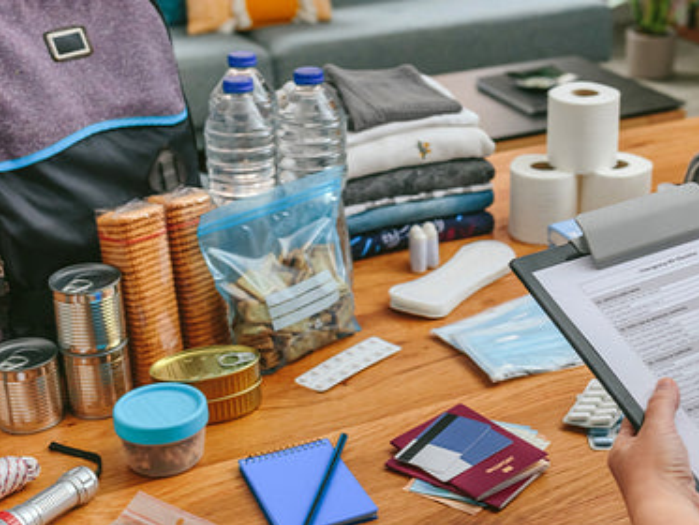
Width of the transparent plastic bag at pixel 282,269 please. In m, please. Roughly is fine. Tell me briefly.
I'd say 0.2 m.

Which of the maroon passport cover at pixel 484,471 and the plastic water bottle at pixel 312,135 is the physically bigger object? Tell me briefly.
The plastic water bottle is physically larger.

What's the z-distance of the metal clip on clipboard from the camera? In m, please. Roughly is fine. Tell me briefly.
1.5 m from the camera.

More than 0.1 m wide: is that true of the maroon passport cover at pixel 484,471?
No.

